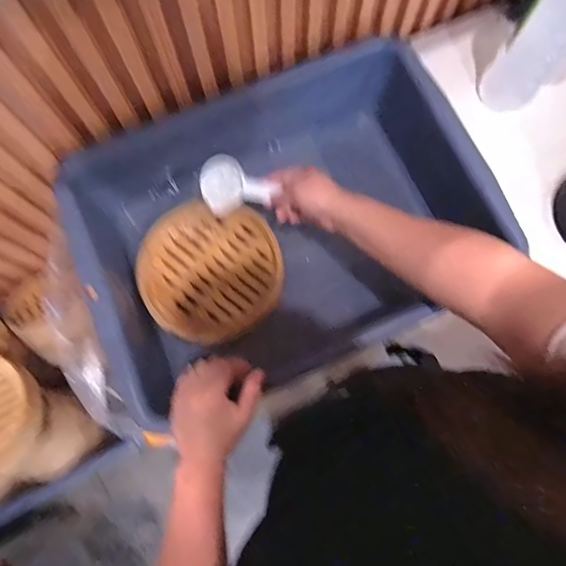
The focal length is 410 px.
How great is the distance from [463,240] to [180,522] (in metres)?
0.38

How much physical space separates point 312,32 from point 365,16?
0.09m

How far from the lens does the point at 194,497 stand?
39.1 centimetres

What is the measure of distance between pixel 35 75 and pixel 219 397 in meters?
0.40

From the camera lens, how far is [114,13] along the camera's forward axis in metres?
0.43

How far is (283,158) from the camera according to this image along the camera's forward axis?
2.317ft

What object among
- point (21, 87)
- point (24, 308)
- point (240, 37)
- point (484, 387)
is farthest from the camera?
point (24, 308)

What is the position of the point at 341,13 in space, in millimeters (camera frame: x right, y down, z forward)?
(81, -369, 567)

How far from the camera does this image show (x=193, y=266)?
614 mm

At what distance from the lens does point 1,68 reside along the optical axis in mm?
427

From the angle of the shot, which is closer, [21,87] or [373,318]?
[21,87]

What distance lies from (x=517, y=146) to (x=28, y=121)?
0.68 metres

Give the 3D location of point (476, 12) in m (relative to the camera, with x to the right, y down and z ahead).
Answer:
(0.314, -0.437, 0.668)

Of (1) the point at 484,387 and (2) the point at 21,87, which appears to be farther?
(2) the point at 21,87

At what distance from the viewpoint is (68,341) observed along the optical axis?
0.66 meters

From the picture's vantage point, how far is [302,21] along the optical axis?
54.5cm

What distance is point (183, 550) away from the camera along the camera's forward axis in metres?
0.36

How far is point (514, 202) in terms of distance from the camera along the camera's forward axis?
0.66 m

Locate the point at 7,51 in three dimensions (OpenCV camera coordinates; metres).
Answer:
(-0.275, -0.231, 0.412)

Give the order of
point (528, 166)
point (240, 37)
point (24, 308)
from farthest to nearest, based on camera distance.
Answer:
point (24, 308) → point (528, 166) → point (240, 37)

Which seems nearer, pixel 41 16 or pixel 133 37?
pixel 41 16

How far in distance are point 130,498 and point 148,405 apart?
105.2 centimetres

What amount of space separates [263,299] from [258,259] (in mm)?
62
